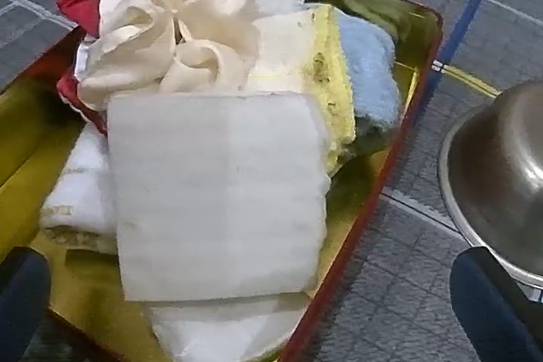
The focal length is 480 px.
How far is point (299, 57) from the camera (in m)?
0.190
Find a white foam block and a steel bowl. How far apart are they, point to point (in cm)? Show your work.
White foam block: pixel (221, 179), depth ≈ 15.5 cm
Steel bowl: pixel (540, 172), depth ≈ 18.8 cm
Gap across the image ≈ 14.1 cm
Depth gap = 18.8 − 15.5 = 3.3 cm
Straight-line distance = √(gap across the image² + depth gap²) = √(14.1² + 3.3²) = 14.5 cm
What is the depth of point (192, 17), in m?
0.180
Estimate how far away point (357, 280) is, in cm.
19.8
